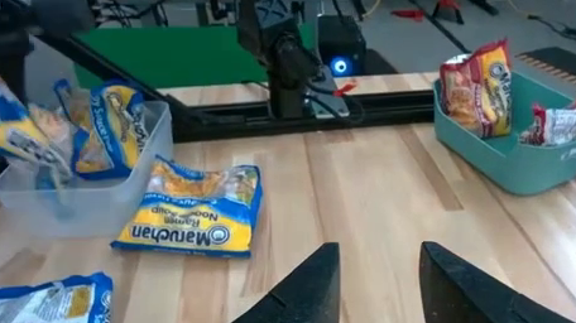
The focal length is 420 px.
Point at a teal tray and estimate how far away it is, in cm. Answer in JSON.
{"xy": [527, 169], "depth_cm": 46.6}
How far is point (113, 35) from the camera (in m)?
1.309
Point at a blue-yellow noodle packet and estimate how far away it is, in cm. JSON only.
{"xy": [198, 207], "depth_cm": 41.2}
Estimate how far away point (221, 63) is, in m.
1.426
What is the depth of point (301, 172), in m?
0.524
